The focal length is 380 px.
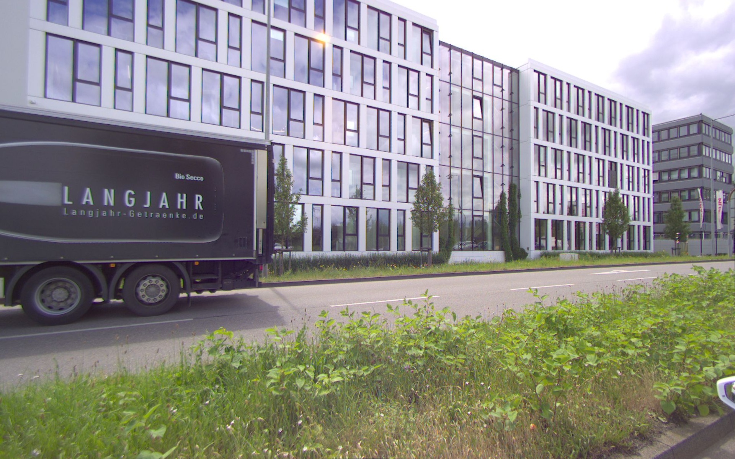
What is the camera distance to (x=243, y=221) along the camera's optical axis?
7802mm

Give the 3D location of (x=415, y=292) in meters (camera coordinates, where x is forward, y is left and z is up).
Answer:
(9.63, -1.15, -1.47)

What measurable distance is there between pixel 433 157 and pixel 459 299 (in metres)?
22.7

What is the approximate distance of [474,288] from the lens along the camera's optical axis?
10280mm

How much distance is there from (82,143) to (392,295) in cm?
673

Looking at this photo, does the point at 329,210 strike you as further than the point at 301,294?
Yes

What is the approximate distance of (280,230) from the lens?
8.17m

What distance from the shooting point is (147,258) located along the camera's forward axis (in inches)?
274

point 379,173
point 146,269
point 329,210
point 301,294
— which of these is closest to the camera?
point 146,269

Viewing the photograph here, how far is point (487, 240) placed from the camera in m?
35.4

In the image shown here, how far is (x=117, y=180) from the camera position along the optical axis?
21.6 feet

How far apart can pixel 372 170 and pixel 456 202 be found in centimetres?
1480

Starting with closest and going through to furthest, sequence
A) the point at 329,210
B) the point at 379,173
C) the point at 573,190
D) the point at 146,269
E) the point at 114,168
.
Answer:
the point at 114,168 < the point at 146,269 < the point at 329,210 < the point at 379,173 < the point at 573,190

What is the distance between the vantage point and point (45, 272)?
6.45 m

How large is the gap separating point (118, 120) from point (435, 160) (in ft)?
84.1

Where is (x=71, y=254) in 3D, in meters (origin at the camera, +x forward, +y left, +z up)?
(6.31, 5.00, -0.37)

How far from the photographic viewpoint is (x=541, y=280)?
1251 centimetres

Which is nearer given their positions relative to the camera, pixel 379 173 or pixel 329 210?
pixel 329 210

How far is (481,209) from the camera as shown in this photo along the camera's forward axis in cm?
3451

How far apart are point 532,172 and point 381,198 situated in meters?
17.9

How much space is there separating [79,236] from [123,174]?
1.22m

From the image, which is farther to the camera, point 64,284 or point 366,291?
point 366,291

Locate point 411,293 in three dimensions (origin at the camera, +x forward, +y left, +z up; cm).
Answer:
(940, -102, -148)
